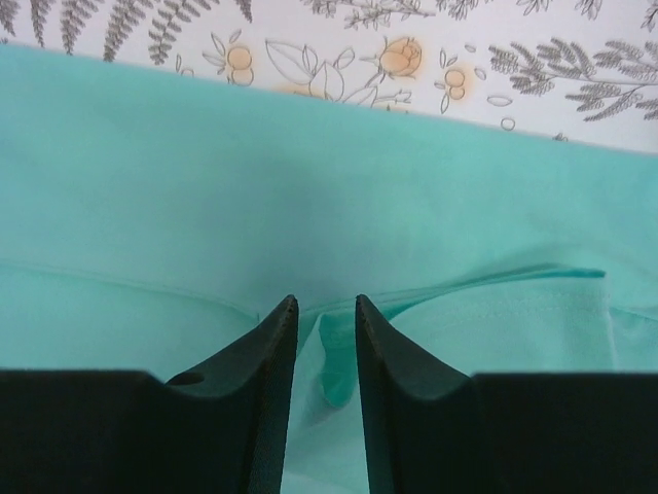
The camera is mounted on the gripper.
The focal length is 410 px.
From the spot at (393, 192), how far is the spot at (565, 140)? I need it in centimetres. ~8.5 cm.
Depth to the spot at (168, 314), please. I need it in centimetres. ~18.7 cm.
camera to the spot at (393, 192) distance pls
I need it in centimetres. ~18.6 cm.
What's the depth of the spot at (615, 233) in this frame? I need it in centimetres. ~19.1 cm.
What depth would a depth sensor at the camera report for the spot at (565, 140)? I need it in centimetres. ~18.6 cm.
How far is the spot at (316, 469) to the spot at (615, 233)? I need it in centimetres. ~18.4 cm.
